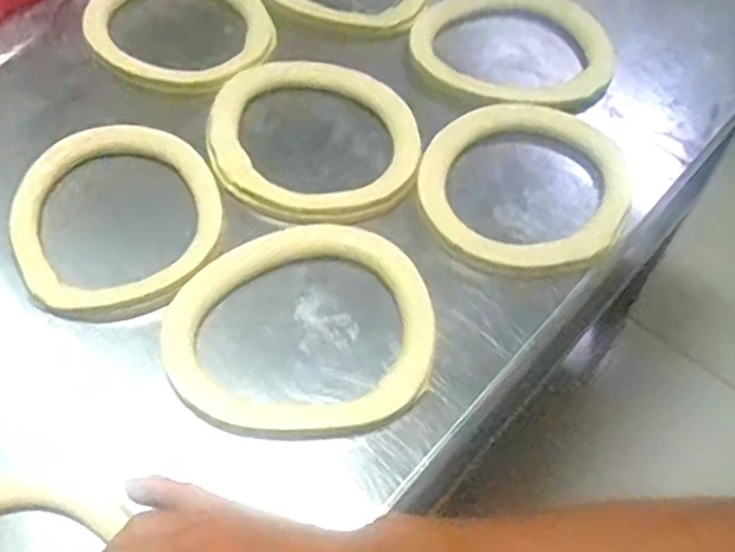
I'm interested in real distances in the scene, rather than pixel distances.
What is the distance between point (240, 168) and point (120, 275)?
0.128 metres

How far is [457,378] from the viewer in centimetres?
51.5

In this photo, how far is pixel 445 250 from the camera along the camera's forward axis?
0.566m

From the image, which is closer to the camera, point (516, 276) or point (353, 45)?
point (516, 276)

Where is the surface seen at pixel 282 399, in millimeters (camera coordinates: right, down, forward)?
(-54, 79, 494)

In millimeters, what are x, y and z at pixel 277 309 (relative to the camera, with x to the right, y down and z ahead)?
(-62, 24, 535)

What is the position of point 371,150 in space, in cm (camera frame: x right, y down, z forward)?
(0.3, -10.1, 61.8)

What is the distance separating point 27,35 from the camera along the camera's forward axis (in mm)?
717

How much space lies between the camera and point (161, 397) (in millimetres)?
486

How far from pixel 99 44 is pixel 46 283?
0.261m

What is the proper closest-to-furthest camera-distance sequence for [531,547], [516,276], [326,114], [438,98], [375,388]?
1. [531,547]
2. [375,388]
3. [516,276]
4. [326,114]
5. [438,98]

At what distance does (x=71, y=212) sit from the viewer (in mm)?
568

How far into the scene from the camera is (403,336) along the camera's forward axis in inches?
20.54

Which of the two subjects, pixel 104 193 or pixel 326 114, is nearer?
pixel 104 193

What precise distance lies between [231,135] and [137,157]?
0.246ft

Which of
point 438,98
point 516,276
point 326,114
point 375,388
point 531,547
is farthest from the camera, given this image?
point 438,98

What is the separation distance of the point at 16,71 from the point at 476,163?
1.373 feet

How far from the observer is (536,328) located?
0.544 meters

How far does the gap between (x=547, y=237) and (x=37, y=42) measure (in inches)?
19.37

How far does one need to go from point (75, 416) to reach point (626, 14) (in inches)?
26.96

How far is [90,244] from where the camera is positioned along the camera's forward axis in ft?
1.814

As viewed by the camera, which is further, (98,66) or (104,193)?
(98,66)

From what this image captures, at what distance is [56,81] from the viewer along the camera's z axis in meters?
0.689
